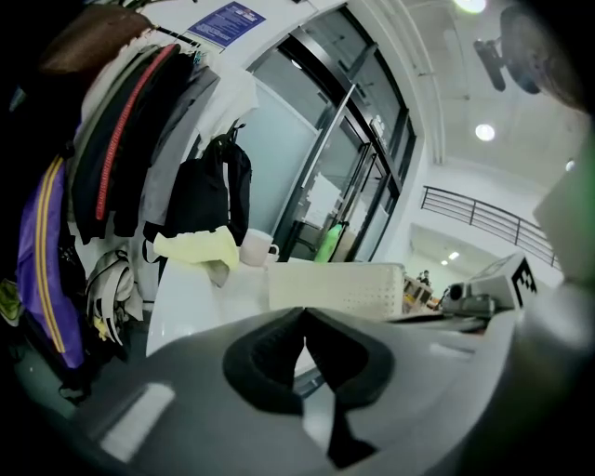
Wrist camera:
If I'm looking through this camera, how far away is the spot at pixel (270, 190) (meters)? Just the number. 1.260
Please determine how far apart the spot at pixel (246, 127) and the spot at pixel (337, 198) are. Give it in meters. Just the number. 1.303
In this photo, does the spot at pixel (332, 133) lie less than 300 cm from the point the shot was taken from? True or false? true
